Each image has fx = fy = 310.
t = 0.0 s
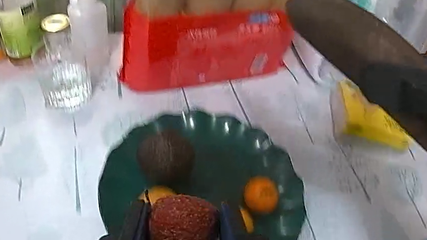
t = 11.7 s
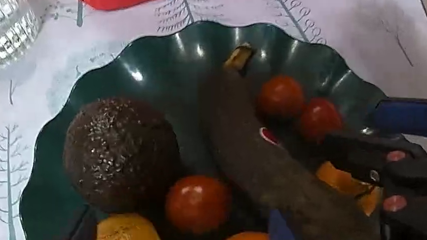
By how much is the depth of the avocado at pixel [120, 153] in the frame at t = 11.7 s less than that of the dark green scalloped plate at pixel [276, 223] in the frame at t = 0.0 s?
19.8 cm

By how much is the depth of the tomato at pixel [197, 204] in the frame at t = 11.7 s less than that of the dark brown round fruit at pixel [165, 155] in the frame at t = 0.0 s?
18.7 cm

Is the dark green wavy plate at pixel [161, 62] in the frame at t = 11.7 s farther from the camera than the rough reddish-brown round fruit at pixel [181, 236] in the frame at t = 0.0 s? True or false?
True

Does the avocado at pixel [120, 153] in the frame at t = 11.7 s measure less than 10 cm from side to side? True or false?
True

